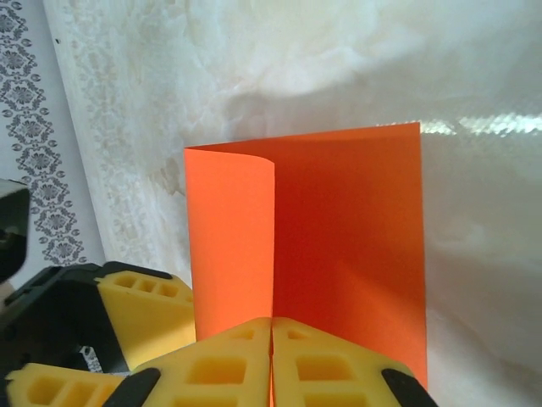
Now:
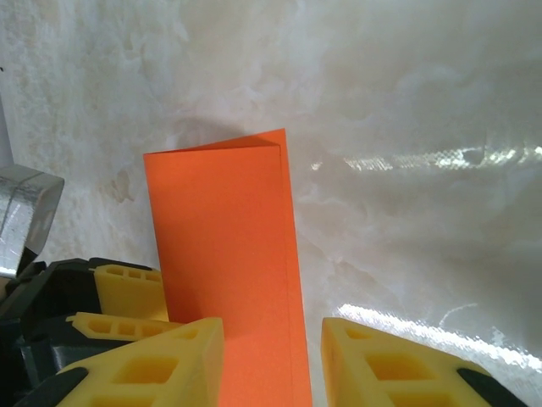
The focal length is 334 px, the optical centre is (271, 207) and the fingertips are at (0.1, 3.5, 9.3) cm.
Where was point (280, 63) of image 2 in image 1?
[417, 1]
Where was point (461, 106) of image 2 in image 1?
out of view
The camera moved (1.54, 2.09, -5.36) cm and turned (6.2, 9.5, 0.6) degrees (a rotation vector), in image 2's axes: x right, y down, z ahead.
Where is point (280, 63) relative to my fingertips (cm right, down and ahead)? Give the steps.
Same point in image 1: (417, 1)
Lens distortion: small
Without the rotation = (417, 1) rotated by (-6.2, -9.5, -0.6) degrees = (347, 56)
Shift in x = 347 - 280 = 67 px
Pixels from centre = 347 - 271 = 76 px
Depth = (focal length · move right - pixels from centre · move ahead) / shift = (334 · 1.54 - 76 · (-5.36)) / 67 = (514.36 - (-407.36)) / 67 = 921.72 / 67 = 13.8 cm
Right of the camera = (x - centre x) · depth / focal length = (280 - 271) · 13.8 / 334 = 0.4 cm
Down from the camera = (y - centre y) · depth / focal length = (63 - 207) · 13.8 / 334 = -5.9 cm
Offset = (right, down, depth) - fingertips = (0.4, -5.9, 13.8) - (0.1, 3.5, 9.3) = (0.3, -9.4, 4.5) cm
Between the fingers? no
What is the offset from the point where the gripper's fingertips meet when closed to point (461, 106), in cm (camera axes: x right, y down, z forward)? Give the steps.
Same point in image 1: out of view, so can't triangulate
Depth ≈ 9.2 cm
Right of the camera = (x - centre x) · depth / focal length = (461 - 271) · 9.2 / 334 = 5.2 cm
Down from the camera = (y - centre y) · depth / focal length = (106 - 207) · 9.2 / 334 = -2.8 cm
Offset = (right, down, depth) - fingertips = (5.2, -2.8, 9.2) - (0.1, 3.5, 9.3) = (5.1, -6.3, -0.1) cm
Between the fingers? no
